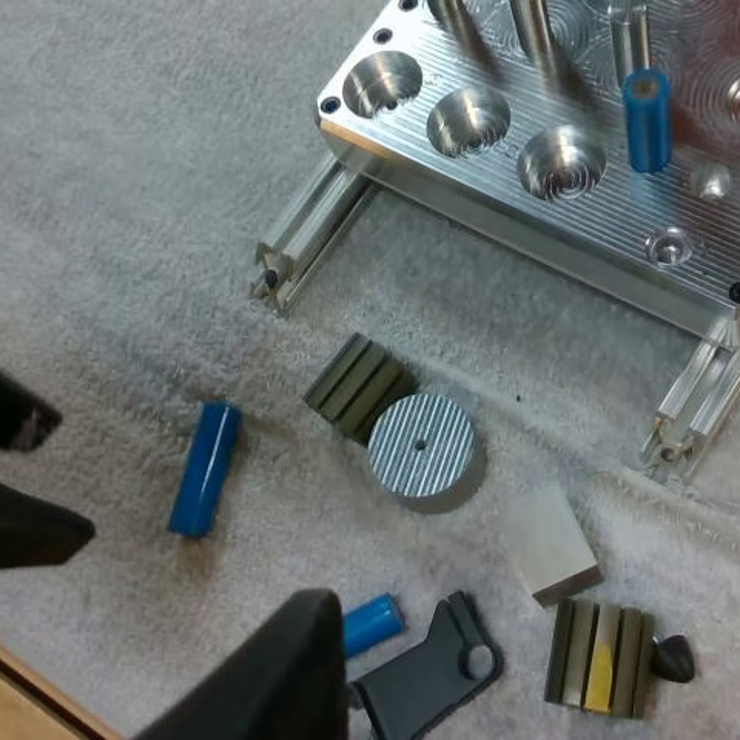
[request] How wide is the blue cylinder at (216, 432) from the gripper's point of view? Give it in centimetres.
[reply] 1.9
